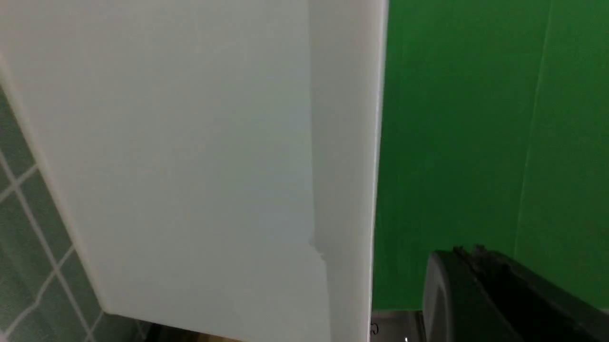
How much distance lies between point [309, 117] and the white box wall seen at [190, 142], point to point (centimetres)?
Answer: roughly 4.8 cm
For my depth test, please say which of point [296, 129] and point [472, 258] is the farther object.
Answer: point [296, 129]
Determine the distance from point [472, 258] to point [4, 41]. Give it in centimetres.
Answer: roughly 16.7 cm
